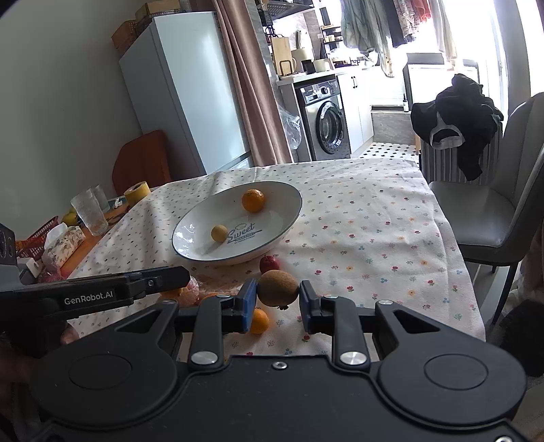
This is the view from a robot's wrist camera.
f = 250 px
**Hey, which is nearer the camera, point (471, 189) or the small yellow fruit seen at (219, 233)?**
the small yellow fruit seen at (219, 233)

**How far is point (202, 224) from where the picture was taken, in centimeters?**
41.5 cm

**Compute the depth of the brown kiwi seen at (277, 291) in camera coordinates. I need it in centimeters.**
12.6 cm

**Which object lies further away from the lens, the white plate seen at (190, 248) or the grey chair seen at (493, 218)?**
the grey chair

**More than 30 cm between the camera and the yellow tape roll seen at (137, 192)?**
yes

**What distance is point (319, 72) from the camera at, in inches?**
64.6 in

